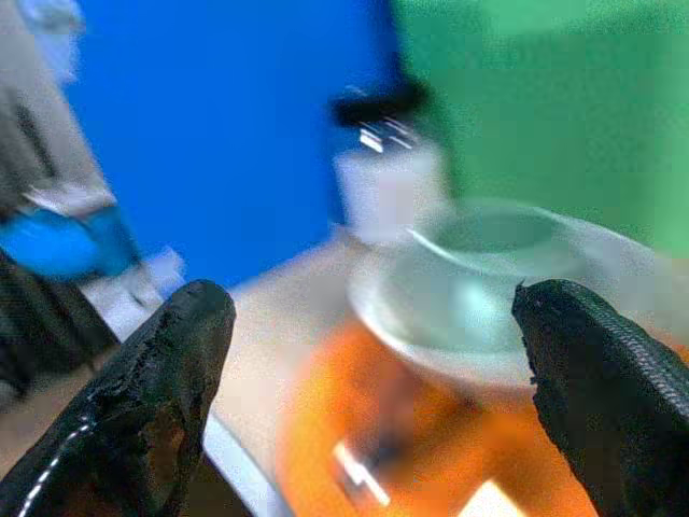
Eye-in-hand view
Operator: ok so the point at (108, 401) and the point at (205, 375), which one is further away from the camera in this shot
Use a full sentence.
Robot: Seen from the camera, of the point at (108, 401) and the point at (205, 375) the further one is the point at (205, 375).
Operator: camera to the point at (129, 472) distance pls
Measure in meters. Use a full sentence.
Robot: The camera's distance to the point at (129, 472) comes out to 0.061 m.
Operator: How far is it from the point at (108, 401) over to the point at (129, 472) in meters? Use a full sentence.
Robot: The segment joining the point at (108, 401) and the point at (129, 472) has a length of 0.010 m.
